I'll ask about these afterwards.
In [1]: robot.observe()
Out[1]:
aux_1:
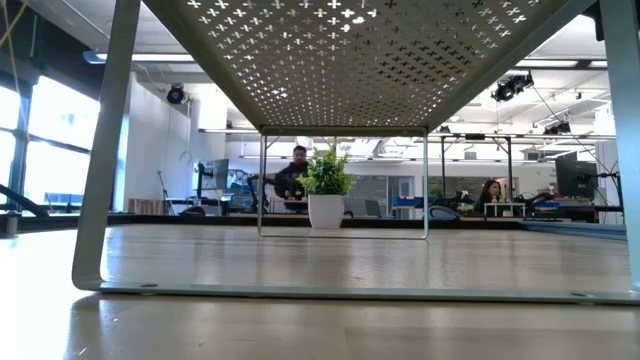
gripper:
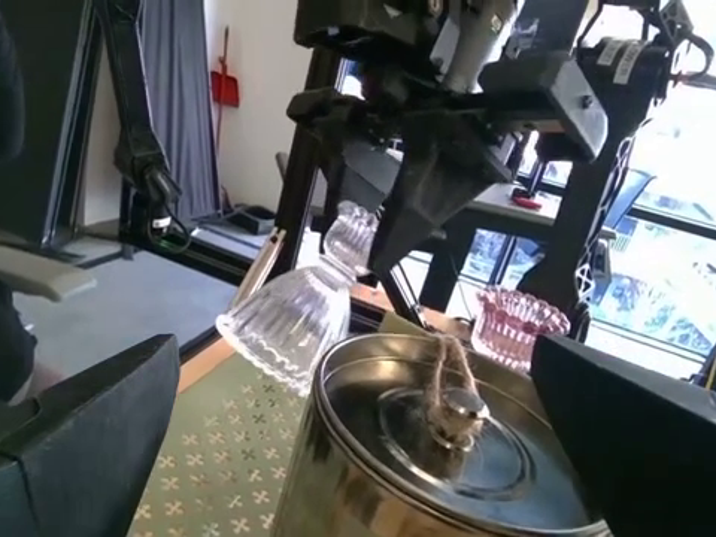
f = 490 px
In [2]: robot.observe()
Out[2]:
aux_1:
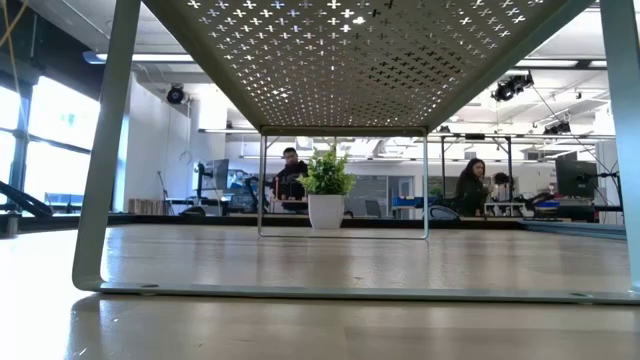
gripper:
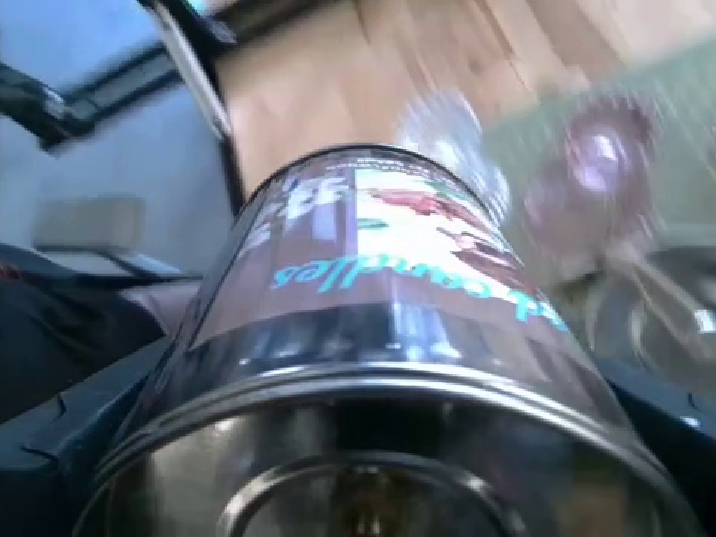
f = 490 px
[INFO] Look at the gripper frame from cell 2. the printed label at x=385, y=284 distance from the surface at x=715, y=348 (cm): 25
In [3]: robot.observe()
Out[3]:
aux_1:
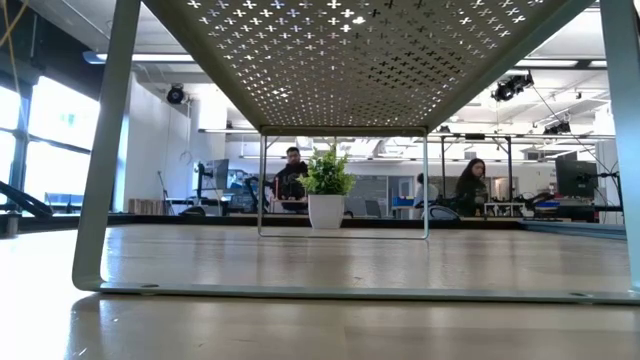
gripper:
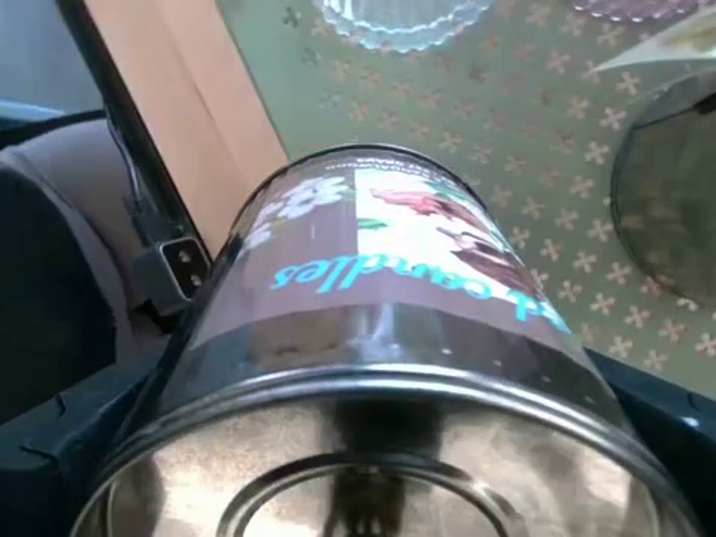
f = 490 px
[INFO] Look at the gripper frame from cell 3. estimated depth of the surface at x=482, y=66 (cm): 16
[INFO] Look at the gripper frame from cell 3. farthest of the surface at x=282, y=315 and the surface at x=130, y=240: surface at x=130, y=240
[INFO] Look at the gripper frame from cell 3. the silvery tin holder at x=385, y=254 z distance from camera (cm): 8
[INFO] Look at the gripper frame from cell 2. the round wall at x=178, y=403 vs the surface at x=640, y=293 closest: round wall at x=178, y=403
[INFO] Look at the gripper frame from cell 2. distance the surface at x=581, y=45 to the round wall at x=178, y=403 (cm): 53
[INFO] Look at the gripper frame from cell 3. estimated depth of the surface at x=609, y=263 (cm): 17
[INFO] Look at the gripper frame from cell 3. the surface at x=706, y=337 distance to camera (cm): 17
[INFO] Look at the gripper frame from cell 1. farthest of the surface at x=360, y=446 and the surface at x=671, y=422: surface at x=360, y=446
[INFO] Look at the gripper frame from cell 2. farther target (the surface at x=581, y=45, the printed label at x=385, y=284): surface at x=581, y=45
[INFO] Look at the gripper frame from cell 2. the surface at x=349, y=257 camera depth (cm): 8
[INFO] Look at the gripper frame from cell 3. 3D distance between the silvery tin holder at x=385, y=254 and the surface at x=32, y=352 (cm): 51
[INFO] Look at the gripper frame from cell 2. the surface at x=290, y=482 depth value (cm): 6
